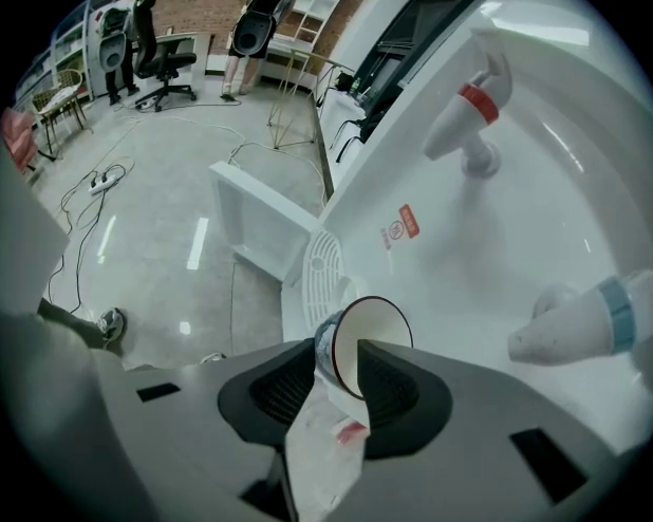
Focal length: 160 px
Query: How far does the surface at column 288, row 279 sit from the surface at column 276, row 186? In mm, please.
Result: I get 664 millimetres.
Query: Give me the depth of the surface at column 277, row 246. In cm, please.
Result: That's 46.8 centimetres.
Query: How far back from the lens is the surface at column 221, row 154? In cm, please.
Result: Around 81.1 centimetres.
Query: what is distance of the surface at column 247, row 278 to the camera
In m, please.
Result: Estimated at 0.616 metres.
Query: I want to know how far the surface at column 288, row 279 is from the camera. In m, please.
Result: Somewhere near 0.570 metres.
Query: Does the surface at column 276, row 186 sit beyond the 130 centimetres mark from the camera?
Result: Nope.
